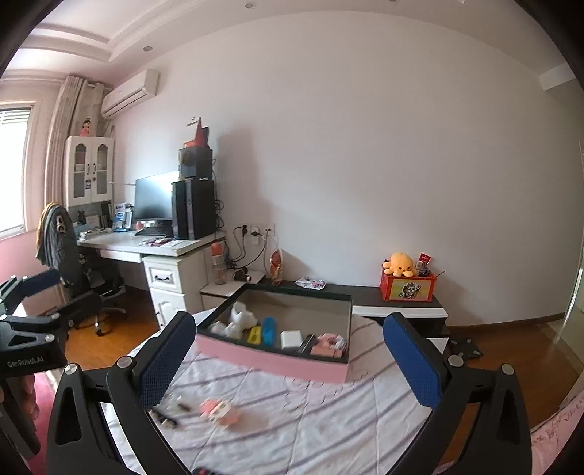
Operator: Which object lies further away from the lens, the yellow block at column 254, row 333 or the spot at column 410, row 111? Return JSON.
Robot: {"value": "spot at column 410, row 111"}
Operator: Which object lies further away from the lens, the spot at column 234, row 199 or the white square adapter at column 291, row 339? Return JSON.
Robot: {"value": "spot at column 234, row 199"}
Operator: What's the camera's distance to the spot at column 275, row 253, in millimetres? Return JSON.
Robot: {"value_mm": 1444}
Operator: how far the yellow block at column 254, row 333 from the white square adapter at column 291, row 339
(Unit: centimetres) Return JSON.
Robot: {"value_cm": 8.3}
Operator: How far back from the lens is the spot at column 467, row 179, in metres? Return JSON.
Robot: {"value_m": 1.107}
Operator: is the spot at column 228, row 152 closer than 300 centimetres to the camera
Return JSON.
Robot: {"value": true}
